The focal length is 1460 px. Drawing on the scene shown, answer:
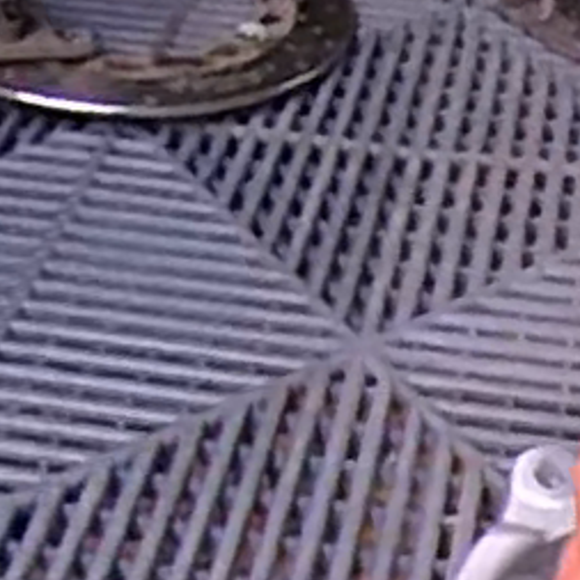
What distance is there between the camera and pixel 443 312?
589 millimetres

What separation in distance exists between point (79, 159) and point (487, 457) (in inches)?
10.24

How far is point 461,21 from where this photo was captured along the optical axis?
2.578 ft

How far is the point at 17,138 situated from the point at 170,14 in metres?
0.138

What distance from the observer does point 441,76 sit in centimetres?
74.3

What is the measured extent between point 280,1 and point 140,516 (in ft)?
1.180

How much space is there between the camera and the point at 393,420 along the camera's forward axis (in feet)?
1.794

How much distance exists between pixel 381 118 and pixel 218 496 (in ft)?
0.829

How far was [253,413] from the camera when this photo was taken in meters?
0.548

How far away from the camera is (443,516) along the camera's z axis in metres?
0.504

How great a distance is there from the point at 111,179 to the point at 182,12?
159mm

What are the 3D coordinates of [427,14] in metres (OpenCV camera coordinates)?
(0.075, -0.149, 0.793)

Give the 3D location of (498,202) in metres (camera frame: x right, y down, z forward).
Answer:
(0.094, -0.039, 0.655)

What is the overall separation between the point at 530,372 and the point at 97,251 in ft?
0.629

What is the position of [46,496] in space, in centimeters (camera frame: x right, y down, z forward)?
(-8.4, 7.2, 51.6)

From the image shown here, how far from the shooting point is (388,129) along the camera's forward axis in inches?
27.43

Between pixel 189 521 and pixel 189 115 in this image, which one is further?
pixel 189 115

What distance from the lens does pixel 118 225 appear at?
0.644 meters

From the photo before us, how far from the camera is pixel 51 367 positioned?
56.6cm
